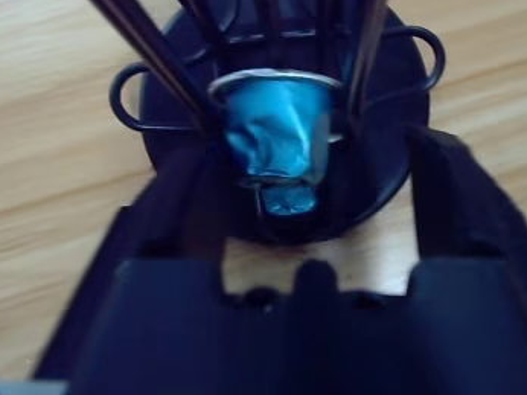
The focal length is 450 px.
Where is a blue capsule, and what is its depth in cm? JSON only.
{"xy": [273, 136], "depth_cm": 11.9}
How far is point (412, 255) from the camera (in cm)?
16.7
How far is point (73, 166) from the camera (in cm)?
17.5
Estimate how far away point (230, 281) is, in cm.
16.6
